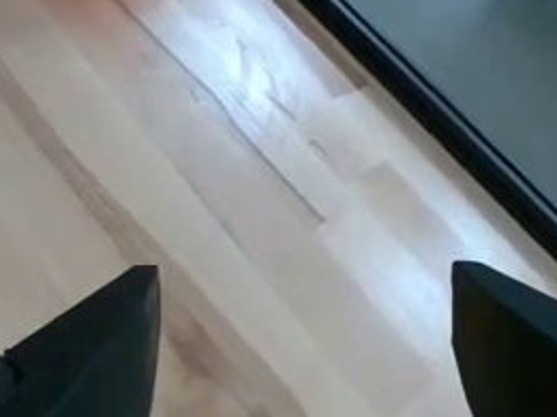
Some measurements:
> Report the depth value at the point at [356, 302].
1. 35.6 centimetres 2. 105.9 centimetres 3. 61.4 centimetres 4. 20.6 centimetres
1
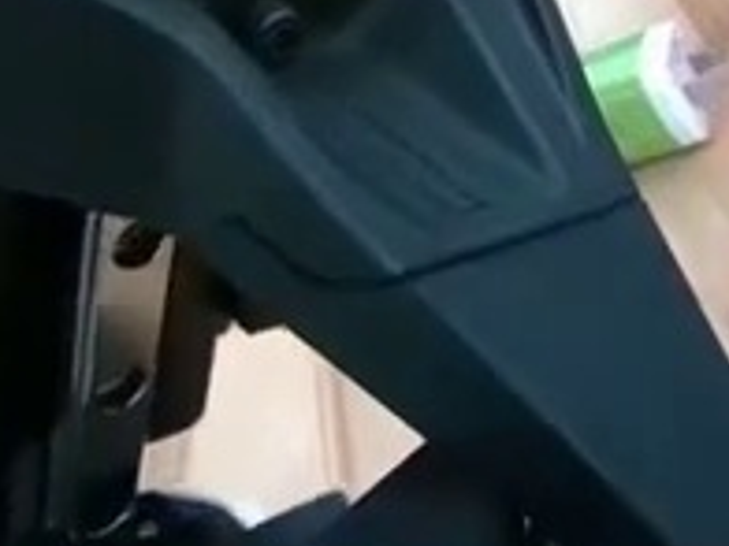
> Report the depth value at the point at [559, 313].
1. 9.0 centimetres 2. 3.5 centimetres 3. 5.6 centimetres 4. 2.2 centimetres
1
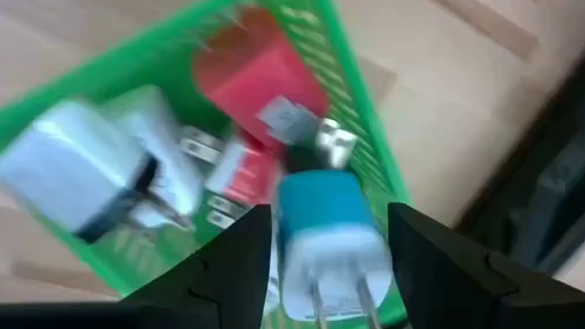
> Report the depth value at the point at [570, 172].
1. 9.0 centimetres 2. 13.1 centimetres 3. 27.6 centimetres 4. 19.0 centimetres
4
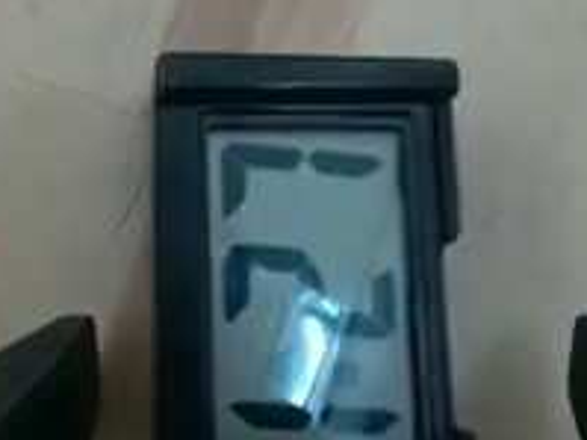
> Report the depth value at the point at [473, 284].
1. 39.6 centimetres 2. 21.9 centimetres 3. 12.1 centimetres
3
